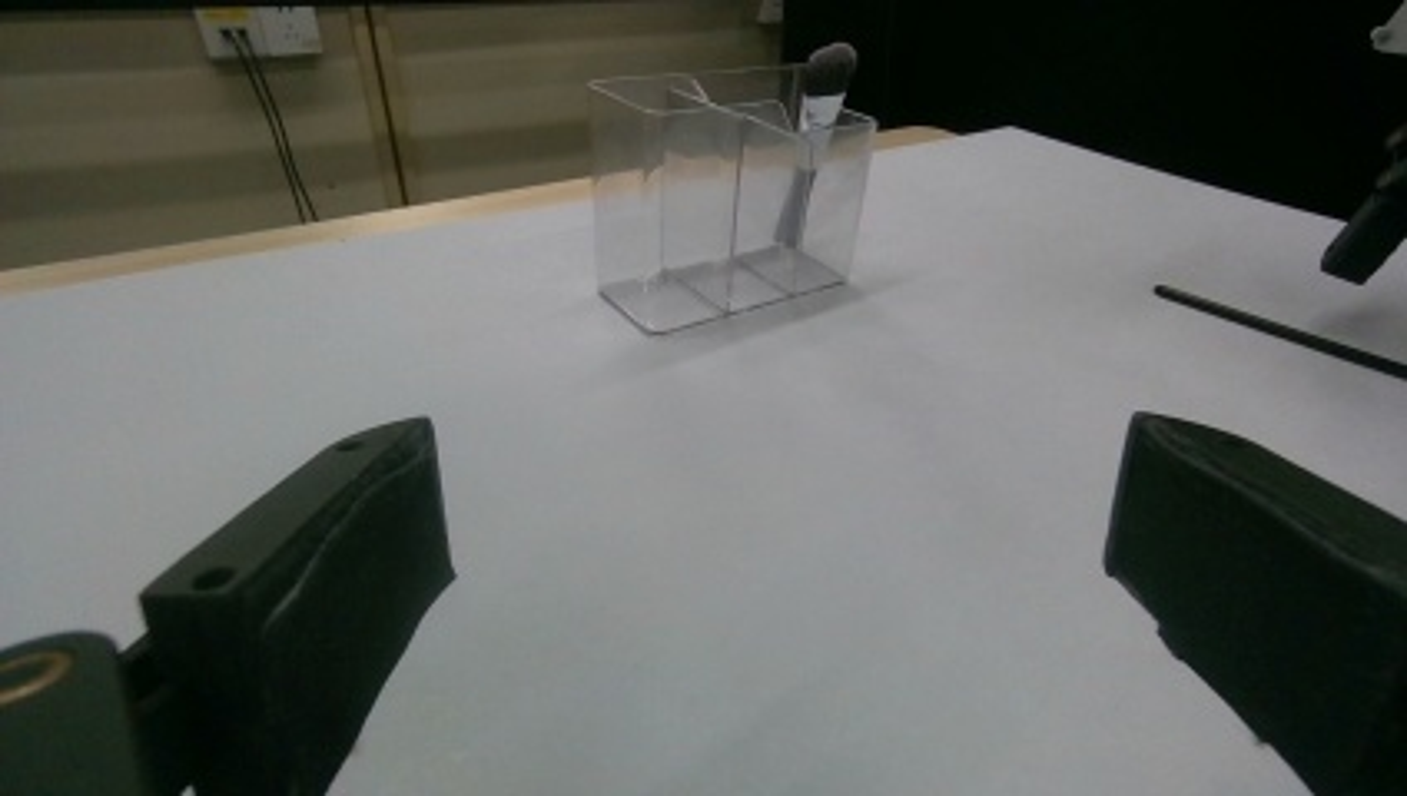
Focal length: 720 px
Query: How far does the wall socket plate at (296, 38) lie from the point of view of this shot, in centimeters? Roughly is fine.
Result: 120cm
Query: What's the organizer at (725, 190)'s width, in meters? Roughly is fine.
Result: 0.13m
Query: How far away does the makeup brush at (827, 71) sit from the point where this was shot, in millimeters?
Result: 297mm
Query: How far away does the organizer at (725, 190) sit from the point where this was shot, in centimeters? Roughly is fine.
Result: 31cm
